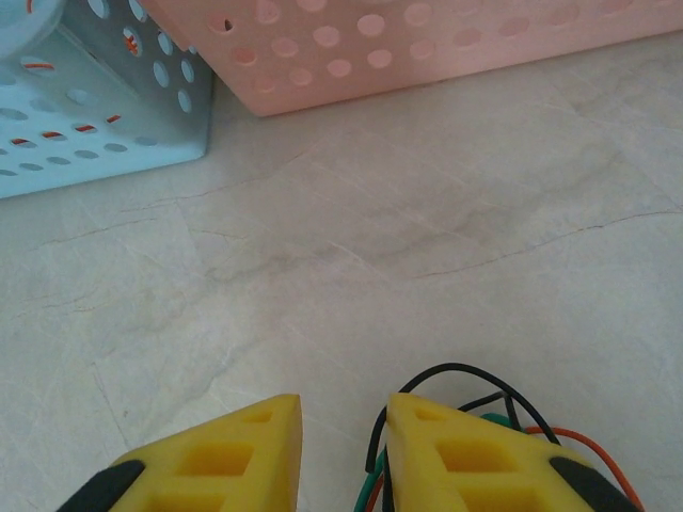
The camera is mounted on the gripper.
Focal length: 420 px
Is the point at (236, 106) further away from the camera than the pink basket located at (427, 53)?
Yes.
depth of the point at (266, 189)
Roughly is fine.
17 centimeters.
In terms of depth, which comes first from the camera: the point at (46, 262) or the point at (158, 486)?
The point at (158, 486).
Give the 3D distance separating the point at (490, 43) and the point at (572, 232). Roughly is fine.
7 centimeters.
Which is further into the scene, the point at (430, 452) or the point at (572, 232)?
The point at (572, 232).
